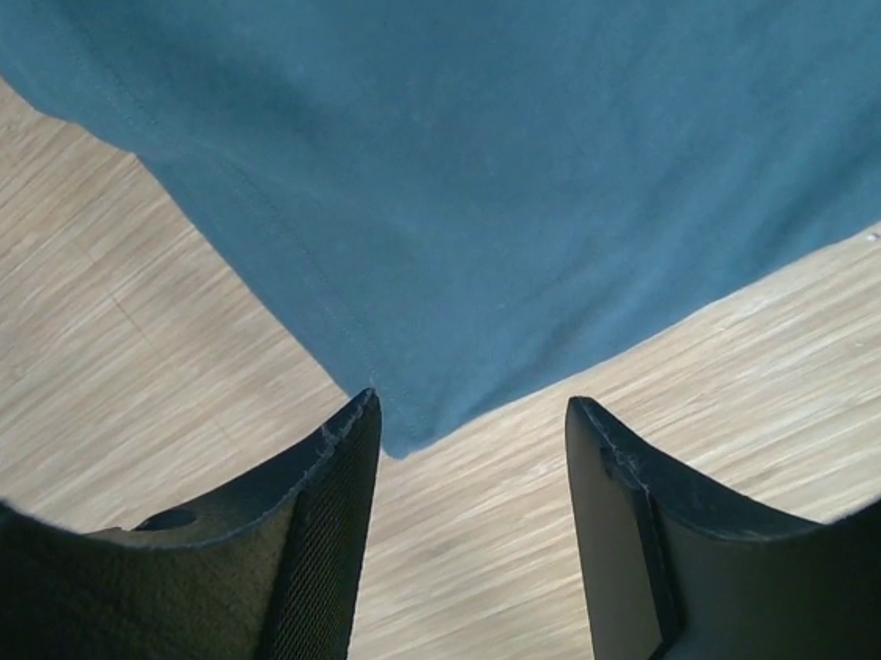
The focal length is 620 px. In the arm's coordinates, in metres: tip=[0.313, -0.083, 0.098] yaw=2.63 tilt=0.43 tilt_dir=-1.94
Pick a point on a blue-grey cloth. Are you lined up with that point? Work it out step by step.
Blue-grey cloth: pixel (478, 166)
Where the gripper would land: (495, 275)
Error right in the image ≈ -0.006 m
Error up in the image ≈ 0.040 m
Image right, in the arm's axes = (cos(yaw), sin(yaw)) = (cos(2.63), sin(2.63)) = (-0.872, 0.490)
Image up, in the arm's axes = (-sin(yaw), cos(yaw)) = (-0.490, -0.872)
Move = error right · image right + error up · image up = -0.006 · (-0.872, 0.490) + 0.040 · (-0.490, -0.872) = (-0.014, -0.038) m
Target = tip + move = (0.313, -0.083) + (-0.014, -0.038) = (0.299, -0.121) m
Length of the move = √((-0.014)² + (-0.038)²) = 0.040 m
Lined up (within 0.02 m)? 0.040 ≥ 0.02, so no
